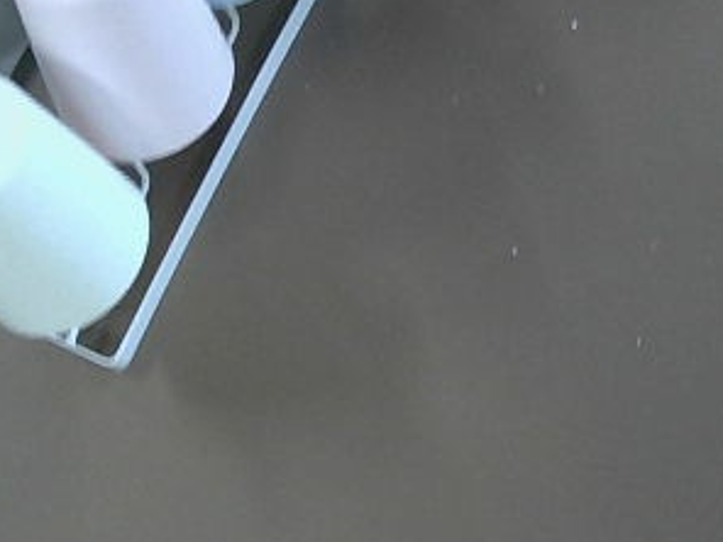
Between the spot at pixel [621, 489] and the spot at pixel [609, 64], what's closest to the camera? the spot at pixel [621, 489]
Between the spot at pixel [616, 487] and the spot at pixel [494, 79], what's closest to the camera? the spot at pixel [616, 487]
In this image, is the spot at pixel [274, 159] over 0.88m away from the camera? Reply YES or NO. NO
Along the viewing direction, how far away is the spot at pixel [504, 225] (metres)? 0.568m
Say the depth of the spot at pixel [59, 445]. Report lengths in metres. 0.544m
